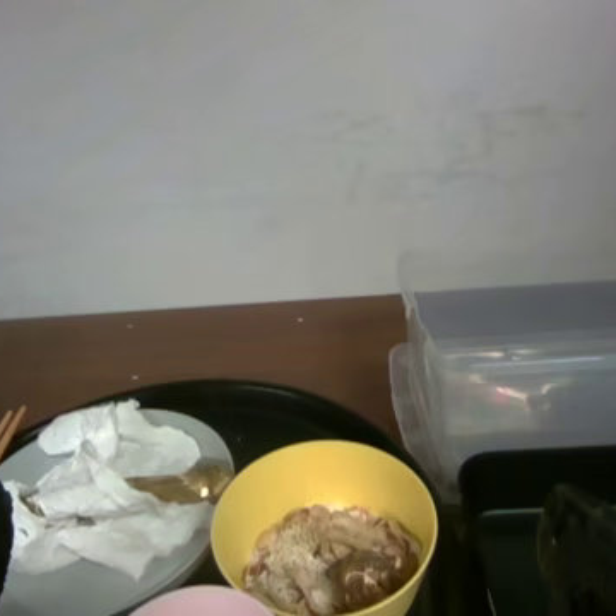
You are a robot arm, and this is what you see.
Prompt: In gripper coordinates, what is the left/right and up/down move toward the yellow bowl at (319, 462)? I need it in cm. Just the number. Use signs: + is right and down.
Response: (2.8, 16.2)

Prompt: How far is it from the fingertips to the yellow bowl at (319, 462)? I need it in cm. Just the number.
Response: 26.3

